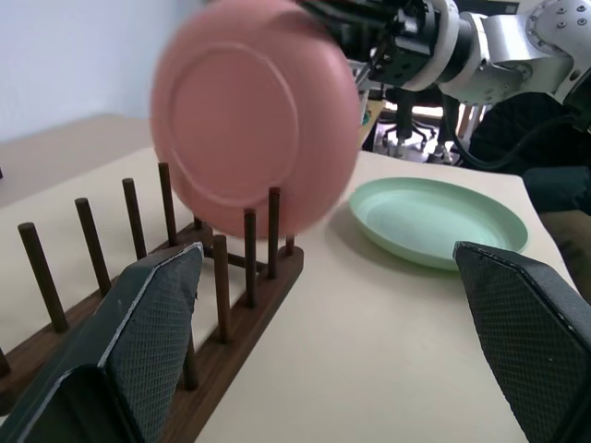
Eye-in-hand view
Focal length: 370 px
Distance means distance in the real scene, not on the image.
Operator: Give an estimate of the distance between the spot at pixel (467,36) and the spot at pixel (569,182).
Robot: They're about 677 mm apart.
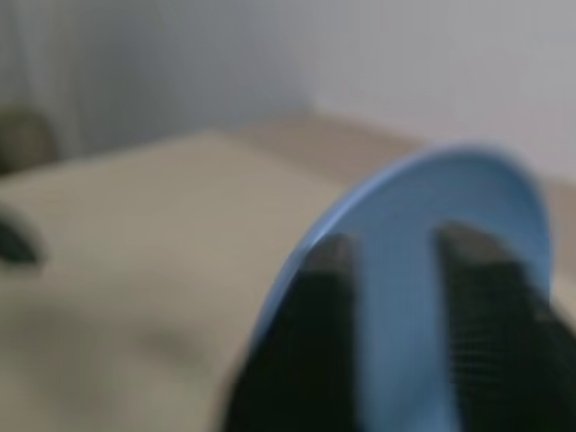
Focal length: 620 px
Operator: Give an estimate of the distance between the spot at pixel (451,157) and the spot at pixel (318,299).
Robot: They're about 175 mm apart.
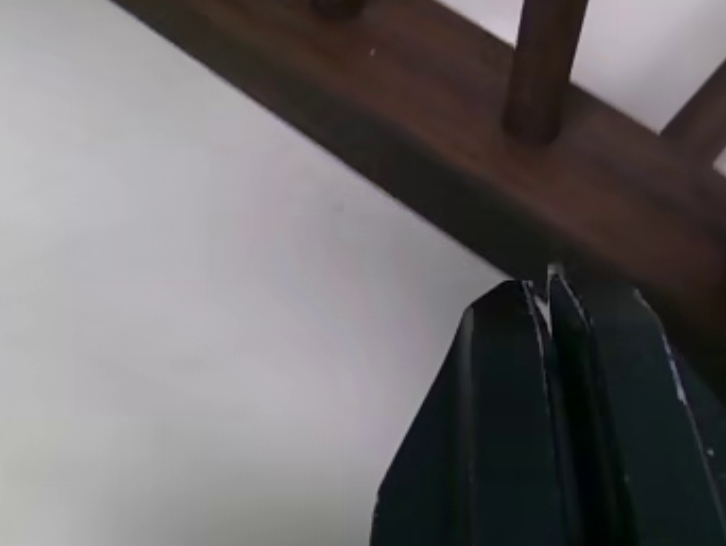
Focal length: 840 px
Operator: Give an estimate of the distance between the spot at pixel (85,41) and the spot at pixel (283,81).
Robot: They're about 42 mm apart.
